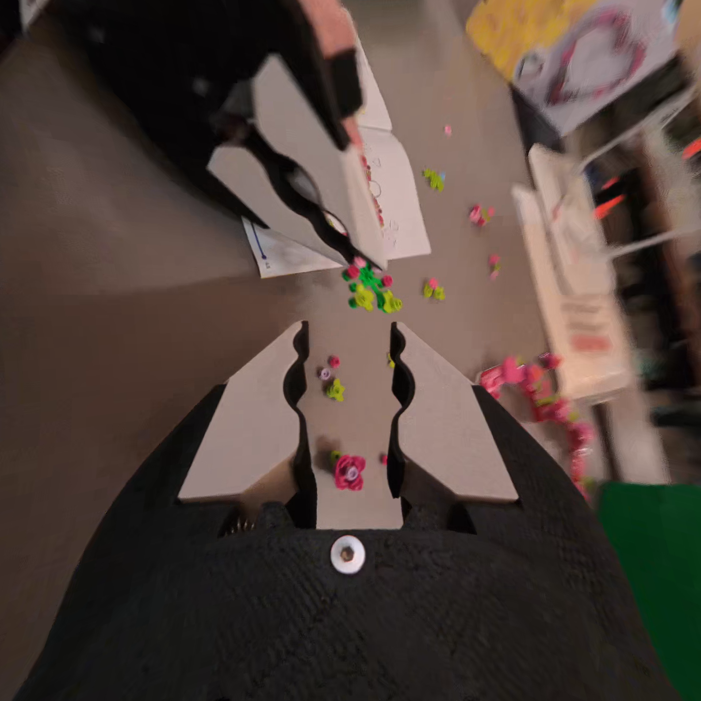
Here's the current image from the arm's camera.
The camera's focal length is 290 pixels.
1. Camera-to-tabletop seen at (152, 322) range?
From the viewpoint of this photo, the tabletop seen at (152, 322) is 15.9 cm away.
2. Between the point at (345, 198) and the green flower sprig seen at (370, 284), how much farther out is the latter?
The camera's distance to the green flower sprig seen at (370, 284) is greater than its distance to the point at (345, 198) by 2.8 cm.
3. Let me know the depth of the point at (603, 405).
The picture puts the point at (603, 405) at a depth of 40.8 cm.
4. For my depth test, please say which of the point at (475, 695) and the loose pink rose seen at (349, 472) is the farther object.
In terms of distance to the camera, between the point at (475, 695) and the loose pink rose seen at (349, 472) the larger belongs to the loose pink rose seen at (349, 472).
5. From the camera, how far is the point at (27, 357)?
Along the camera's viewing axis, the point at (27, 357) is 13.3 cm out.
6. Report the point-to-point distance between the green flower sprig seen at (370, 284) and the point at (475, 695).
The estimated distance from the point at (475, 695) to the green flower sprig seen at (370, 284) is 15.4 cm.
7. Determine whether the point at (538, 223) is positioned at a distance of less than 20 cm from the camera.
nope
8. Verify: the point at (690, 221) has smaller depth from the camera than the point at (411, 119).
nope
